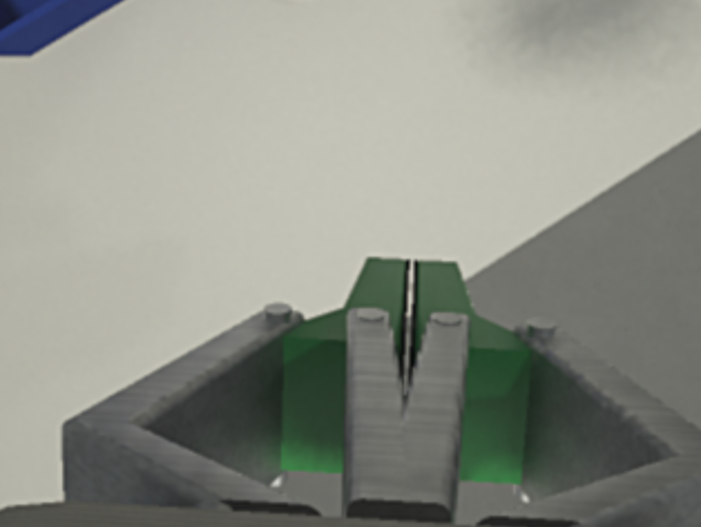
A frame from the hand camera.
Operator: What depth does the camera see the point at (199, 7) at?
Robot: ~47 cm.
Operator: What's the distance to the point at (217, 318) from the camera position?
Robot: ~54 cm.
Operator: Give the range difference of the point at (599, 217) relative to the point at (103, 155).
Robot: ~76 cm.
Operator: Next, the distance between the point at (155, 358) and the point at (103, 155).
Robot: ~15 cm.
